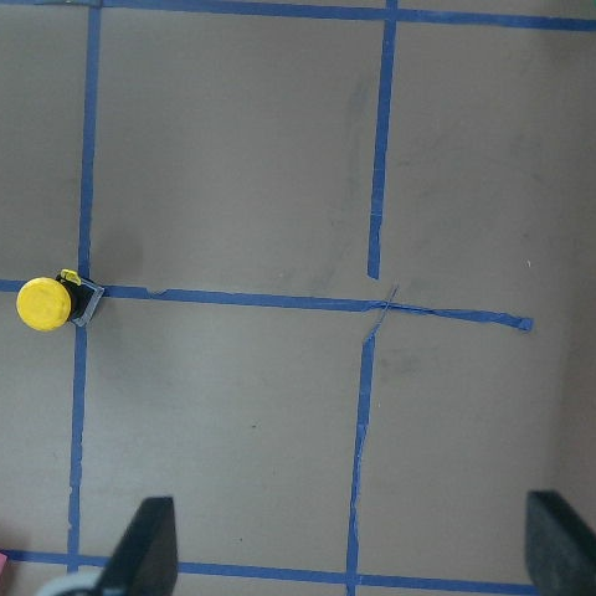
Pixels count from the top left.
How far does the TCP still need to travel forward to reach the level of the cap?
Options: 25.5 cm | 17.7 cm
25.5 cm
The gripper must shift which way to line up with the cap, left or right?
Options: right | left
left
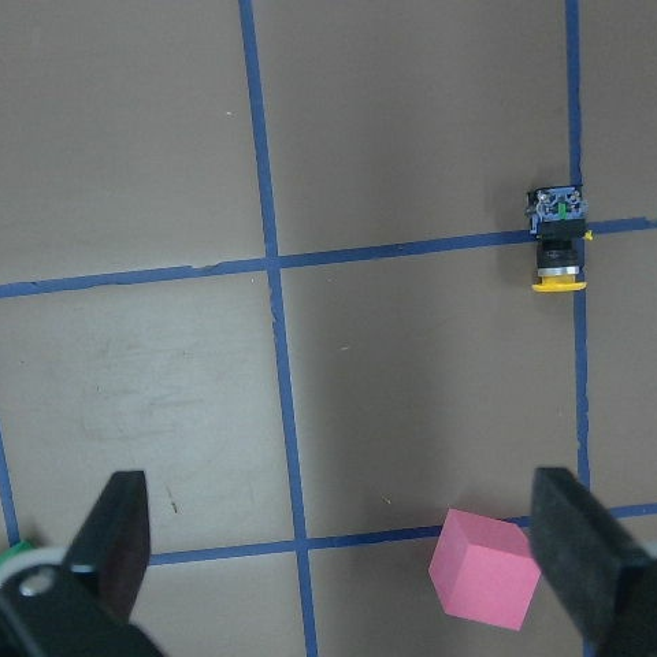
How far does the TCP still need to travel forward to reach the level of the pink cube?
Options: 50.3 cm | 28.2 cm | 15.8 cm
28.2 cm
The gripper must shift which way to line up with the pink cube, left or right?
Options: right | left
right
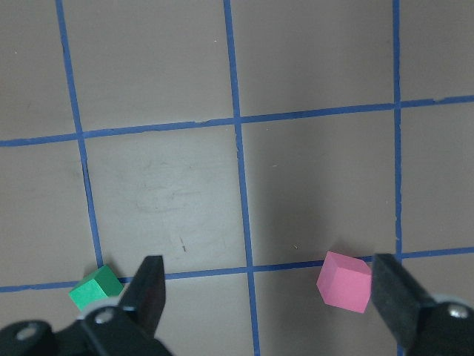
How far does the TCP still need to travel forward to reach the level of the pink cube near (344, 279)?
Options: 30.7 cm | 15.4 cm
30.7 cm
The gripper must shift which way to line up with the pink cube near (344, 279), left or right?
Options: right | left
right
